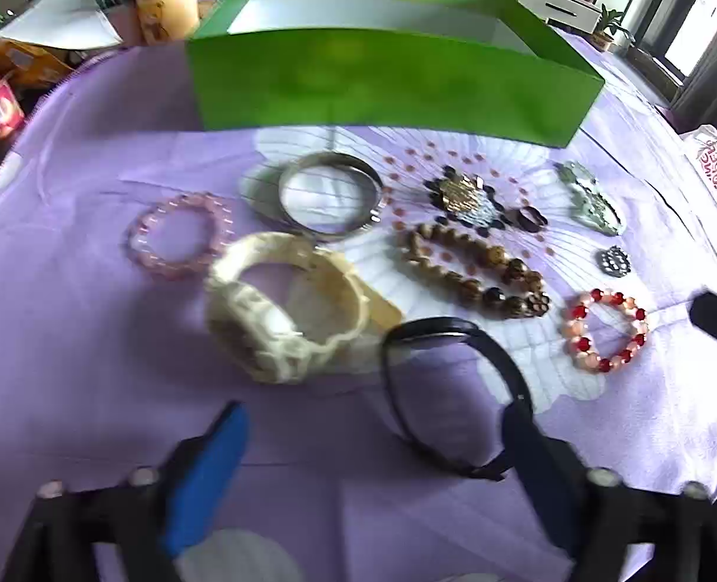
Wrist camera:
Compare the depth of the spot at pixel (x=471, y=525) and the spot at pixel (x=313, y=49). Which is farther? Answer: spot at pixel (x=313, y=49)
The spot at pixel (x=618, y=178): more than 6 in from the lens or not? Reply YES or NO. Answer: YES
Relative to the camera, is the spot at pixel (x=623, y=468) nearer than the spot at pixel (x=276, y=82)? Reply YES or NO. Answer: YES
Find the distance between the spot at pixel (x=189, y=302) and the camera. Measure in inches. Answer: 6.3
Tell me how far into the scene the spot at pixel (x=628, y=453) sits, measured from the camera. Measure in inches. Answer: 5.4
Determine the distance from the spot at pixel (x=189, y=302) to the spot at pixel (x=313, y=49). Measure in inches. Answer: 6.0
